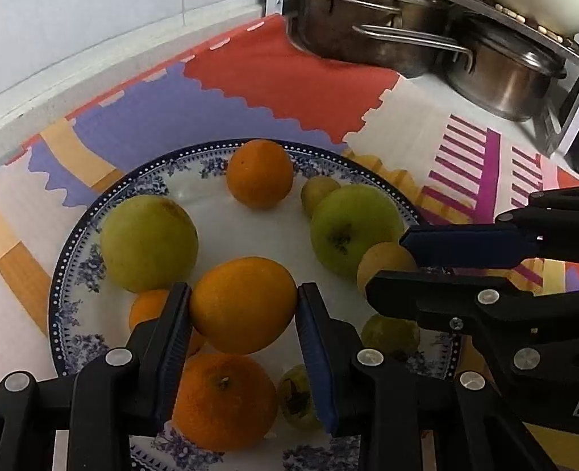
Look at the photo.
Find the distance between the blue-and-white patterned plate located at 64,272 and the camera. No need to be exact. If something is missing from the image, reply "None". I'd say 0.16 m.
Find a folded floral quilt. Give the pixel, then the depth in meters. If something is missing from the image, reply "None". None
